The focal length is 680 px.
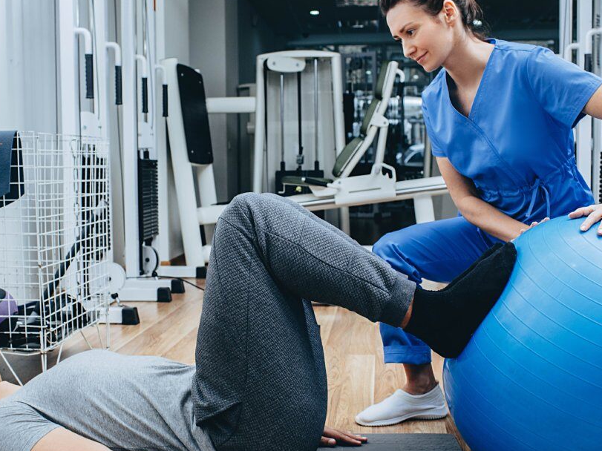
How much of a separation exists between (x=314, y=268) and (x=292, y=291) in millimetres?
69

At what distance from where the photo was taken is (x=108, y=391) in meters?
1.15

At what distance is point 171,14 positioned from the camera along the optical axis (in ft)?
15.5

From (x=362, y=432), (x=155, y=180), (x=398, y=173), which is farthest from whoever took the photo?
(x=398, y=173)

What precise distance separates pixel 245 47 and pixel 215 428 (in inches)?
241

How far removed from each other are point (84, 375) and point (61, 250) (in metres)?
1.41

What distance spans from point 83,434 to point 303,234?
1.64 ft

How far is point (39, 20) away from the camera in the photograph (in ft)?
9.68

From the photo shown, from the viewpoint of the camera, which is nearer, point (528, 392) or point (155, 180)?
point (528, 392)

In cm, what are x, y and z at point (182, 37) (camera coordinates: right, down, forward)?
(-90, -142, 511)

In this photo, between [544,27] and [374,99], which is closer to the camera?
[374,99]

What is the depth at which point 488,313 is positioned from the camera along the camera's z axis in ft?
3.78

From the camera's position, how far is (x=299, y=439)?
1.12 m

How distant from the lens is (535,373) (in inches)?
40.9

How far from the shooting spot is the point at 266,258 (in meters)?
1.10

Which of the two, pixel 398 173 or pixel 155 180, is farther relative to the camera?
pixel 398 173

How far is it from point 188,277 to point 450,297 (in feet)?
9.38

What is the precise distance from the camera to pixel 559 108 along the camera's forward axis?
1379 mm

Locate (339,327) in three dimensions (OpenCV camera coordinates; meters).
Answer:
(0.15, 0.40, 2.65)

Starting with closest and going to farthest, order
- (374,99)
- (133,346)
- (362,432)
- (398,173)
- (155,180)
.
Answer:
(362,432)
(133,346)
(155,180)
(374,99)
(398,173)

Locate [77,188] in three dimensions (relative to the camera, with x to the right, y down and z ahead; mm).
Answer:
(-713, -120, 2144)

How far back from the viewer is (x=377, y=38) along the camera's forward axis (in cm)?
871

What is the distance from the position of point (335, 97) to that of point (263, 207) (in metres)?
3.62
